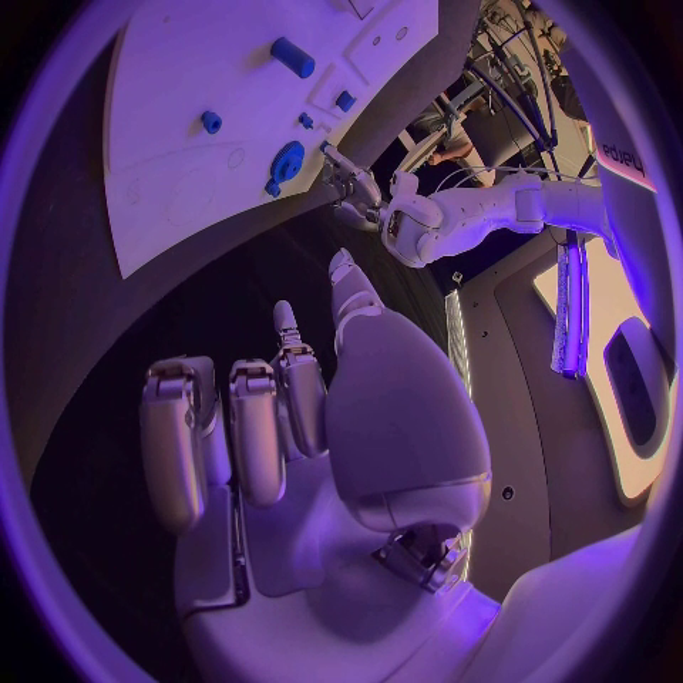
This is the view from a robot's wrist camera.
I'm trying to figure out if pixel 450,302 or pixel 464,346 is closer to the camera. Which?
a. pixel 450,302 b. pixel 464,346
b.

I'm trying to figure out if pixel 282,143 or pixel 212,174 is closer to the camera. Which?
a. pixel 212,174 b. pixel 282,143
a.

I'm trying to figure out if pixel 491,379 or pixel 446,275 is closer to the camera. Which?
a. pixel 446,275 b. pixel 491,379
b.

